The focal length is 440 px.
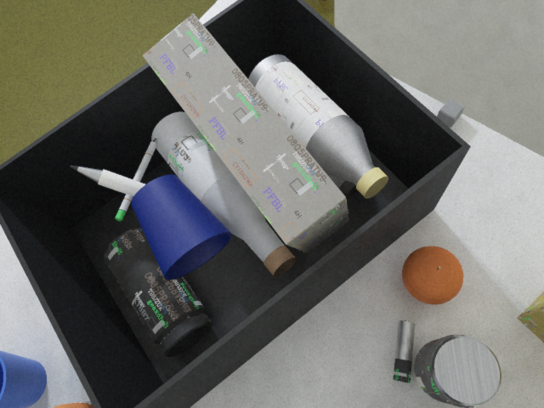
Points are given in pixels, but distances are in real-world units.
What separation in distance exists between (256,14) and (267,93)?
12.2 cm

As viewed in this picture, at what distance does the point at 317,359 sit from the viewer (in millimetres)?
517

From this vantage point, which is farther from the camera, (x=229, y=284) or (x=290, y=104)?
(x=229, y=284)

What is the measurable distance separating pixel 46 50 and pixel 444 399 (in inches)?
81.63

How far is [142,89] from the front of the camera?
510mm

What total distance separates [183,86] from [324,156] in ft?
0.50

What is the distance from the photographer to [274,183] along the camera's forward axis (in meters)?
0.36

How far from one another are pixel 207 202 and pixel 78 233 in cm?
24.5

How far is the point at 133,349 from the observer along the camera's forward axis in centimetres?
51.8

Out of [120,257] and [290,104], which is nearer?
[290,104]

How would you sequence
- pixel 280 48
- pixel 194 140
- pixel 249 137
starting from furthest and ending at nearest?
pixel 280 48 → pixel 194 140 → pixel 249 137

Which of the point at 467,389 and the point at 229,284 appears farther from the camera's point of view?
the point at 229,284

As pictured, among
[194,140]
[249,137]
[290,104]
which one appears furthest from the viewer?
[194,140]

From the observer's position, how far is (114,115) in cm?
51.2

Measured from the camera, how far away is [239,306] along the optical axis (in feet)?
1.80

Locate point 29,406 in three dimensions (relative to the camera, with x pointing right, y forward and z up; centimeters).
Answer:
(-30.0, 54.4, -25.1)

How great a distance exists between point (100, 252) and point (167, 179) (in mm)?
240

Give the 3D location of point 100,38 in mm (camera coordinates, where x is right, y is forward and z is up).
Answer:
(-739, 1897, 713)

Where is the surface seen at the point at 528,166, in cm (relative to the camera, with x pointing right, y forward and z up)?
(32.8, 56.3, 4.8)

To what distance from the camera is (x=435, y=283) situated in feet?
1.55

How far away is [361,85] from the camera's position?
1.623 ft

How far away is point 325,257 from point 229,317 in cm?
21.1

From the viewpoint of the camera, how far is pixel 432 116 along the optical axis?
419 millimetres
